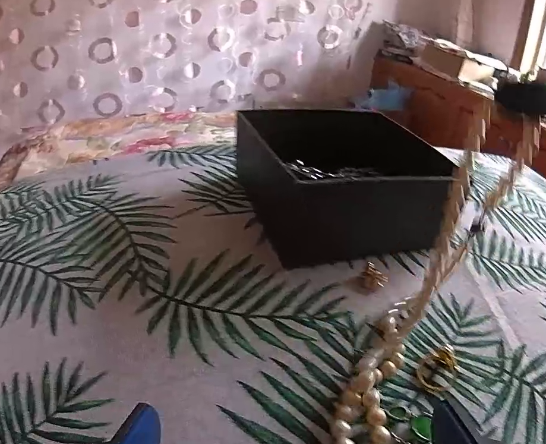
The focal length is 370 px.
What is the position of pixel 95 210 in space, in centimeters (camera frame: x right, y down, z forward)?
(-13.4, -1.5, 25.6)

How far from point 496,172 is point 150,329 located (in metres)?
0.428

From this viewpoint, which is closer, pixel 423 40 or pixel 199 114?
pixel 199 114

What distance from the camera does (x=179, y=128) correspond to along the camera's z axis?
125.2 centimetres

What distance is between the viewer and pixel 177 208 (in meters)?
0.260

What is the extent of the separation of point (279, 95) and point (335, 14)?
0.614 meters

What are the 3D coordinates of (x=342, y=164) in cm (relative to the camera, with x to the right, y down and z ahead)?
(6.0, -5.2, 31.5)

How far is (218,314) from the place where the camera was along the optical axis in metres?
0.178

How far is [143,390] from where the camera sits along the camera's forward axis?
5.41 inches

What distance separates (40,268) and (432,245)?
0.264m

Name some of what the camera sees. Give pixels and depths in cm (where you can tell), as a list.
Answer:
- box (344, 185): 18.5 cm
- gold ring (438, 368)
- pearl necklace (371, 405)
- bed (190, 352): 15.6 cm

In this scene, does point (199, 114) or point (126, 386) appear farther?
point (199, 114)

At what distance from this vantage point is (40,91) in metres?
1.641

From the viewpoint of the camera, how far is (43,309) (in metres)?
0.171

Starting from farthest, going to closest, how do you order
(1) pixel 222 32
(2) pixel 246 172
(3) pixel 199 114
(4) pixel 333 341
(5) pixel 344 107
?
(5) pixel 344 107
(1) pixel 222 32
(3) pixel 199 114
(2) pixel 246 172
(4) pixel 333 341

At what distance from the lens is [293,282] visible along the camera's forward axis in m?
0.201

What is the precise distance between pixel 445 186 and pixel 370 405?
14.0 centimetres

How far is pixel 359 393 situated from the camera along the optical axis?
0.139m
